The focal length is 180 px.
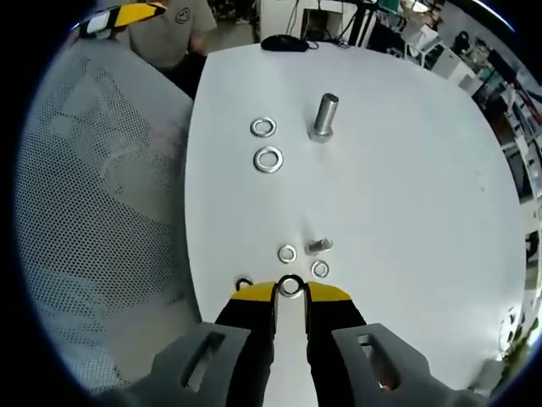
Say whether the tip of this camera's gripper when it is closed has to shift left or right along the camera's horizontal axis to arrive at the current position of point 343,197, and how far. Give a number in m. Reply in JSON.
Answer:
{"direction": "right", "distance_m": 0.060}

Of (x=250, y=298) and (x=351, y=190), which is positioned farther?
(x=351, y=190)

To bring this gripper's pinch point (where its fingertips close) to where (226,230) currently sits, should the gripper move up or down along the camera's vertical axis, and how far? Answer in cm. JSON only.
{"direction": "up", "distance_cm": 2.6}

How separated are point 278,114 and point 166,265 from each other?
10.28 inches

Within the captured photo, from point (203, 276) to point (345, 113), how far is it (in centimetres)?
30.3

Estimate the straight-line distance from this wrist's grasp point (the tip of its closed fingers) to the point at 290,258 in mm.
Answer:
56

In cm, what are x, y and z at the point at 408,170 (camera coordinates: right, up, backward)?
(19.2, 5.1, -22.3)

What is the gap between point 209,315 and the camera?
0.161 m

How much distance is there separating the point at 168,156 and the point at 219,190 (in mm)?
110

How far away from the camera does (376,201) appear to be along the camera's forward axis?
206 millimetres

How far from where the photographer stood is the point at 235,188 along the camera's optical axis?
205 mm

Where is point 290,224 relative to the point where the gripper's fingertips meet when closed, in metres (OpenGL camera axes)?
(-0.004, 0.033, -0.067)

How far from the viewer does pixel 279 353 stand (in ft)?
0.494

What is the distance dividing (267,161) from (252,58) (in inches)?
11.19

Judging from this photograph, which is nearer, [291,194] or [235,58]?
[291,194]

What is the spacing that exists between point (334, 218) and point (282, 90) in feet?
0.736

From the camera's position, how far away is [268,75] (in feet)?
0.895

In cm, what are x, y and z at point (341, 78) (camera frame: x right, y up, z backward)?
(11.6, 25.1, -28.0)

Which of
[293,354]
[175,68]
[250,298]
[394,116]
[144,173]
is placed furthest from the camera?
[175,68]

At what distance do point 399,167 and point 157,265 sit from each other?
355mm

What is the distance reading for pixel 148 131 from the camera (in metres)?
0.181

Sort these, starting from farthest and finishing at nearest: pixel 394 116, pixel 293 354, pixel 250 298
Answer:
pixel 394 116, pixel 293 354, pixel 250 298

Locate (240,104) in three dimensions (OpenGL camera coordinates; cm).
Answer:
(-6.9, 15.7, -24.7)

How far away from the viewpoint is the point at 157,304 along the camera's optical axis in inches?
5.97

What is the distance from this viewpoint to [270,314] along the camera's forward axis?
71mm

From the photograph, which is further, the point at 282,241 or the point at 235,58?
the point at 235,58

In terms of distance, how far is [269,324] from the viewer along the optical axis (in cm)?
6.4
